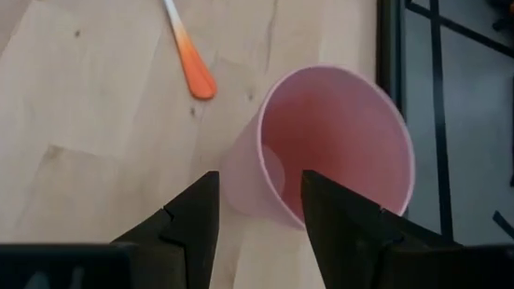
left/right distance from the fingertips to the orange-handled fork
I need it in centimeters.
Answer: left 3.3
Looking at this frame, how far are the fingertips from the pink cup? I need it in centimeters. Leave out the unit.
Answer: 8.6
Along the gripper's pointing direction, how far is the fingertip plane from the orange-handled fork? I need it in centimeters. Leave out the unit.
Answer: 13.8
